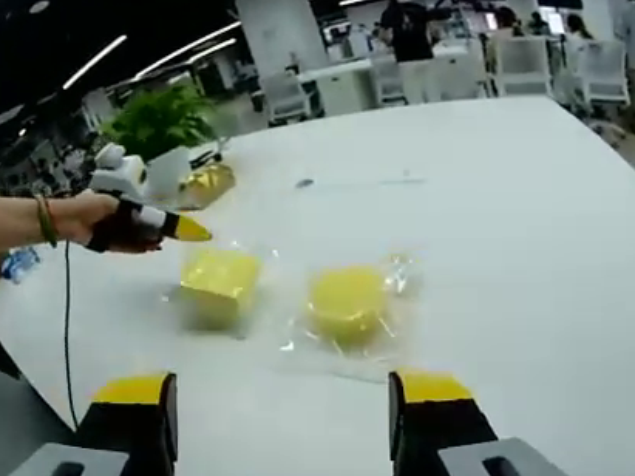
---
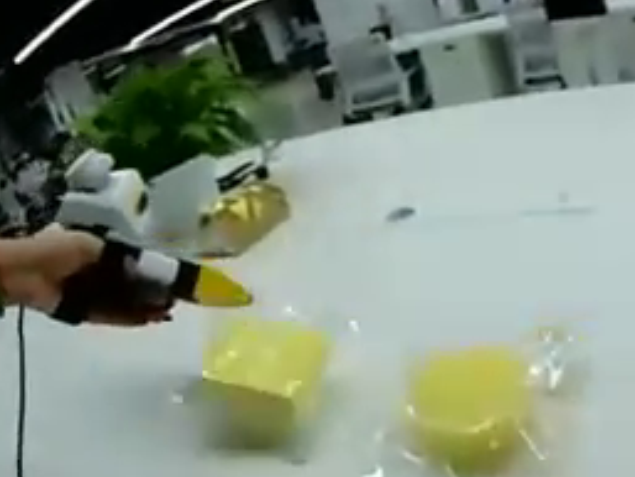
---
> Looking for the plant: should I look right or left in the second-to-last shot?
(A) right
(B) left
(B)
